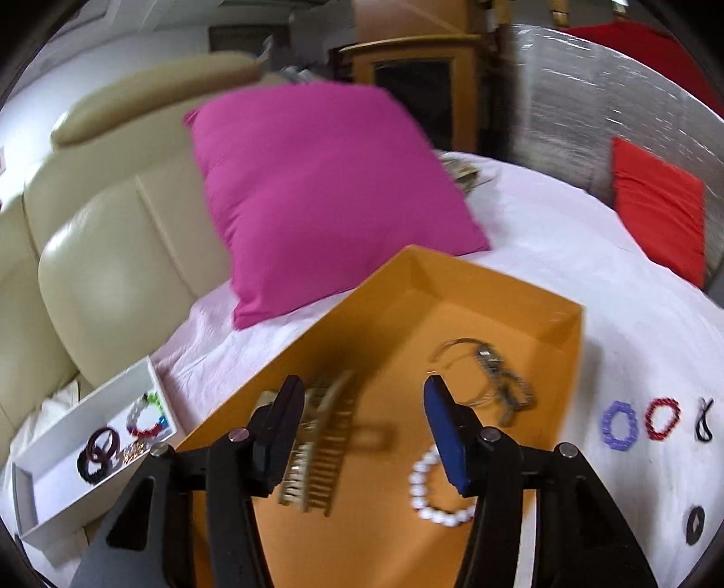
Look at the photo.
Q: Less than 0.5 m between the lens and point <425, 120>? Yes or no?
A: No.
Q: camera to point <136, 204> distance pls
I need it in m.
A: 0.277 m, roughly.
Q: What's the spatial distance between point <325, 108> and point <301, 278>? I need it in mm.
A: Looks like 240 mm.
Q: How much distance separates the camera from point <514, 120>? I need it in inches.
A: Somewhere near 26.8 in.
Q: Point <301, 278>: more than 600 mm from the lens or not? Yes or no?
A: No.
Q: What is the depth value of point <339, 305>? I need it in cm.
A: Somewhere near 23.6 cm.
